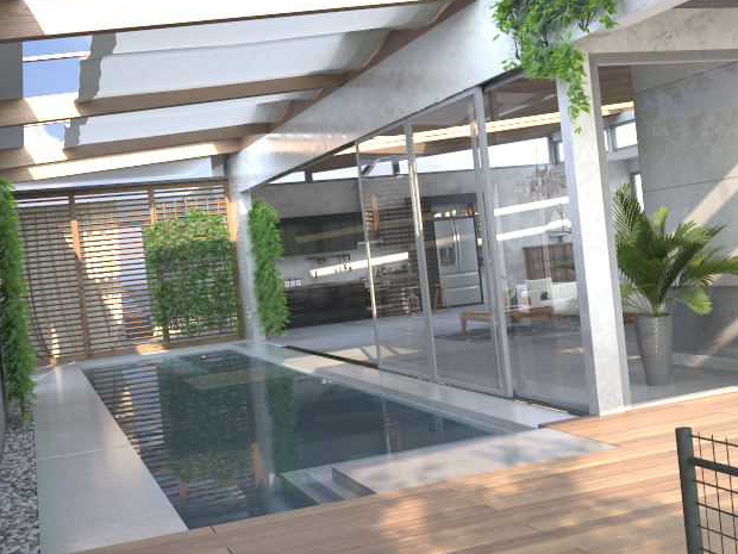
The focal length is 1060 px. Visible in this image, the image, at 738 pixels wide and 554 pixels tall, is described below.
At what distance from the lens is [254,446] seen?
28.2 feet

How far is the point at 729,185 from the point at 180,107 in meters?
7.48

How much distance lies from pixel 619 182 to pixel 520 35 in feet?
4.32

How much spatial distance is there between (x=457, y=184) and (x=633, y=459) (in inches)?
165

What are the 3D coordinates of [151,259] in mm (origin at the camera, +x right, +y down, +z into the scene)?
(-3963, -332, 19760)

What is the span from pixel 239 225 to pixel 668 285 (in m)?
12.9

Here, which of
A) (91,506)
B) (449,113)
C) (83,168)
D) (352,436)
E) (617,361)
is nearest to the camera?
(91,506)

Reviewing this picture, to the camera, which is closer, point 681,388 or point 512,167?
point 681,388

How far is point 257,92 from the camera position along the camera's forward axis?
12490 mm

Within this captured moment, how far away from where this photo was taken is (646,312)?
781cm

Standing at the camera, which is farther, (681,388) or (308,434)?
(308,434)

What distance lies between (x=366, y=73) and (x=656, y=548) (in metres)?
8.37

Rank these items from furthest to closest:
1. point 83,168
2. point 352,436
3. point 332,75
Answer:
point 83,168 → point 332,75 → point 352,436

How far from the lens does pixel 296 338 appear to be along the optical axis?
19.0m

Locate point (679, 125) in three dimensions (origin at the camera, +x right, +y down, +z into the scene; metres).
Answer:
(2.38, -1.16, 7.92)

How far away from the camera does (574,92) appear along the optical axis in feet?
23.5

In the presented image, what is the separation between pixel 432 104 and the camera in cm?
1005

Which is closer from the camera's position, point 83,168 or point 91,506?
point 91,506

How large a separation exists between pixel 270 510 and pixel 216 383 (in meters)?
7.53

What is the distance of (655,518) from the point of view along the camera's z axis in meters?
4.80

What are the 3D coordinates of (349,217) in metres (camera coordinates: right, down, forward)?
(-0.41, -1.27, 22.57)

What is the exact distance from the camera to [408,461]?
6822 mm

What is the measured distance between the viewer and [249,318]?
65.4 feet
